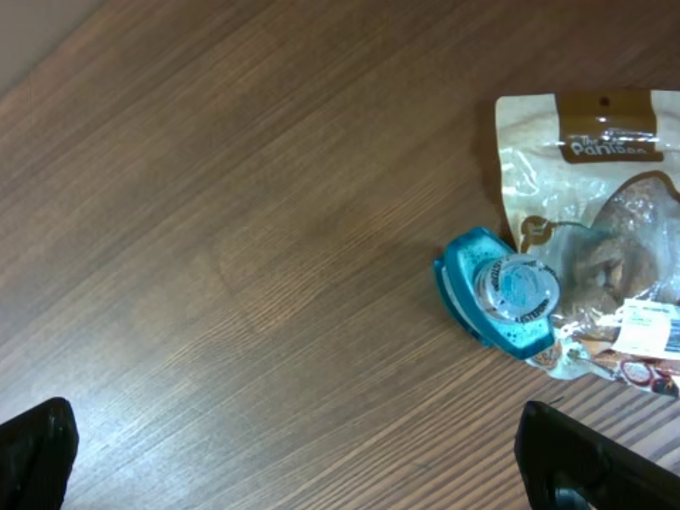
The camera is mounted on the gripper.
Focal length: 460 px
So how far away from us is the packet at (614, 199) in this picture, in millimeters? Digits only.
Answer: 328
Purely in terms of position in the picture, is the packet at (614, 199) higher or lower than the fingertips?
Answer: higher
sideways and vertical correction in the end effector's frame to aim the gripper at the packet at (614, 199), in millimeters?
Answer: right by 228; down by 29
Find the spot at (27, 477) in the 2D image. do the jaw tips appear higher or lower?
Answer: higher
